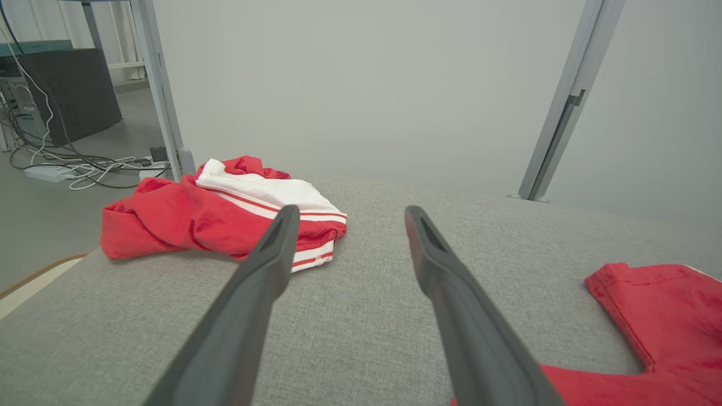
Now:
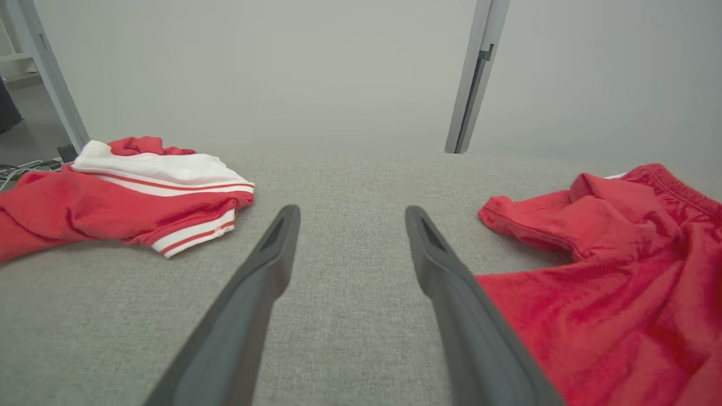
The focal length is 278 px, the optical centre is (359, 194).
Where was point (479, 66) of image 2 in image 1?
[566, 111]
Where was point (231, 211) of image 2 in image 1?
[331, 242]
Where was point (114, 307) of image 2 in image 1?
hidden
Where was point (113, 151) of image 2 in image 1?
[226, 169]
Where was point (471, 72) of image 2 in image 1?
[556, 116]
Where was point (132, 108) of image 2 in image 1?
[224, 123]
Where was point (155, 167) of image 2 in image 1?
[264, 190]
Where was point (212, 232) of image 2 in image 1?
[313, 260]
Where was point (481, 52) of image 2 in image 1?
[571, 96]
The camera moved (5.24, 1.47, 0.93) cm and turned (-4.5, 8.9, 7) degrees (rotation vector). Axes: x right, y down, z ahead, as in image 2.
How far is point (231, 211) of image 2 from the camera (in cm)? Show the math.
In image 1: (331, 242)
Lens distortion: small
Without the rotation = (331, 242) rotated by (4.5, -8.9, -7) degrees = (292, 227)
Parallax in x = 292 - 231 = 61 px
Pixels from centre = 292 - 359 = -67 px
Depth = (focal length * move right - pixels from centre * move ahead) / parallax = (278 * 5.24 - (-67) * 0.93) / 61 = (1456.72 - (-62.31)) / 61 = 1519.03 / 61 = 24.9 cm
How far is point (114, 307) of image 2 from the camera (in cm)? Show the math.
In image 1: hidden, so can't triangulate
Depth ≈ 18.8 cm
